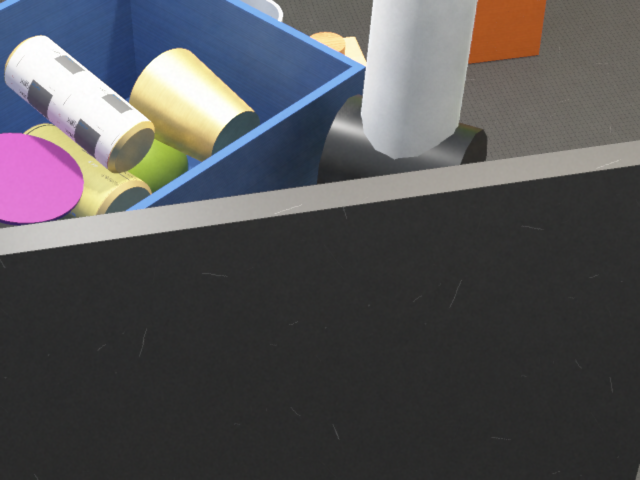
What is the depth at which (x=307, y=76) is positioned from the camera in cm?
126.1

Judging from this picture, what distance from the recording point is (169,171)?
128.3 cm

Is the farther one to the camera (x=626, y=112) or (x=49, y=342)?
(x=626, y=112)

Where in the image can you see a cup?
(190, 105)

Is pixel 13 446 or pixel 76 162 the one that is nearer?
pixel 13 446

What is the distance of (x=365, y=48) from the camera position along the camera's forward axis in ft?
9.417

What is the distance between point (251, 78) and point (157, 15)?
12.5 centimetres

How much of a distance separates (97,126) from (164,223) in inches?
18.00

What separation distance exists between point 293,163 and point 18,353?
0.477 meters

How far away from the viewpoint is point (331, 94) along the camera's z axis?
1192 millimetres

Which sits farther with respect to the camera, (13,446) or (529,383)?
(529,383)

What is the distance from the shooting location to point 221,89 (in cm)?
122.9

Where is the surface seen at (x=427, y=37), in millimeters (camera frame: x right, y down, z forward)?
(79, -148, 1052)

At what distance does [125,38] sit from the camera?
1.411m

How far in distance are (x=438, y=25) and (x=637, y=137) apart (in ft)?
5.560

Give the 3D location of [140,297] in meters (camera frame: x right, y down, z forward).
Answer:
(-0.094, 0.030, 0.751)

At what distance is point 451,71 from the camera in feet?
3.529

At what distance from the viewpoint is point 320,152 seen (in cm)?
122.1
